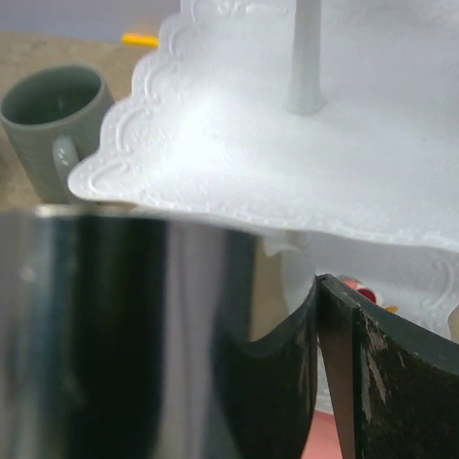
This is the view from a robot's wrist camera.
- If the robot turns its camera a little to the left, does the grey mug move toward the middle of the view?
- yes
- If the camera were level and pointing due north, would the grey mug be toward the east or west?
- west
